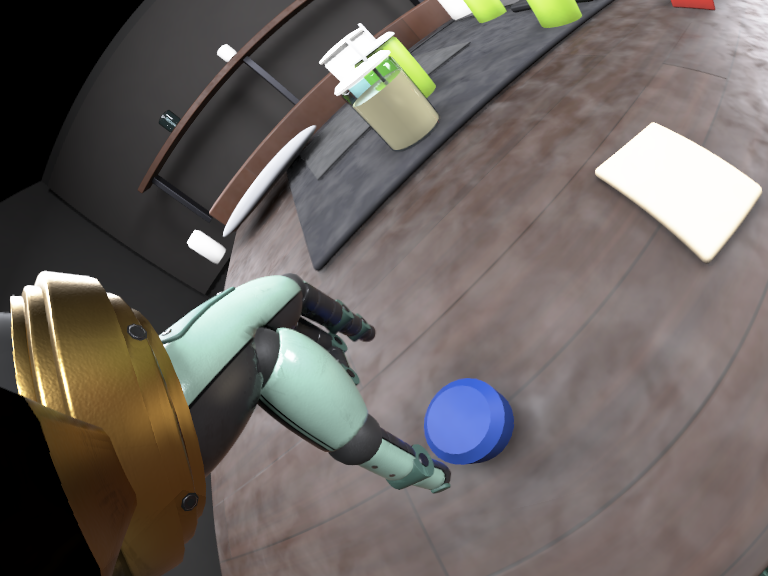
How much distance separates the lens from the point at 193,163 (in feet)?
5.86

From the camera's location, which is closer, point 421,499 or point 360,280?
point 421,499

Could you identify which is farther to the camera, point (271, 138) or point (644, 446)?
point (271, 138)

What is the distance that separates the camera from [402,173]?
369mm

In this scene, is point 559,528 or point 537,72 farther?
point 537,72

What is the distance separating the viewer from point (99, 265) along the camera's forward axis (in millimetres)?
1511

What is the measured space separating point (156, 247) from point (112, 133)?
1.04 metres

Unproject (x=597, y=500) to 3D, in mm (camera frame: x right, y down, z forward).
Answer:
(110, 109, 97)

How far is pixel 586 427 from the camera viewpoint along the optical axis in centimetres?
12.3

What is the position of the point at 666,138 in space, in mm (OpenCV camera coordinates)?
(229, -121, 141)

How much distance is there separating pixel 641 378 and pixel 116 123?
2777 mm

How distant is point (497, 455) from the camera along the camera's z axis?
149 mm

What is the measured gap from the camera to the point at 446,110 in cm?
38.9

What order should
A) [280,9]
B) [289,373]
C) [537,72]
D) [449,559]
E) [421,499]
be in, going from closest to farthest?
[289,373] < [449,559] < [421,499] < [537,72] < [280,9]

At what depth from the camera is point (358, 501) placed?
7.43 inches

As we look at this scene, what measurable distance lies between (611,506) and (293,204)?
771 millimetres

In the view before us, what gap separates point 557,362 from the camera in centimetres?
15.4

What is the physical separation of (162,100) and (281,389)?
8.194 ft

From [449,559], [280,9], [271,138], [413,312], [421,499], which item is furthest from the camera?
[280,9]

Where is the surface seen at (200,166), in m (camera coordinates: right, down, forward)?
(-1.383, -0.915, 1.822)

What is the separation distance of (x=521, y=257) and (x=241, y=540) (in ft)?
1.40

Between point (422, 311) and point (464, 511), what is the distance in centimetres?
16.0

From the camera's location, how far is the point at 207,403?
4.9 cm
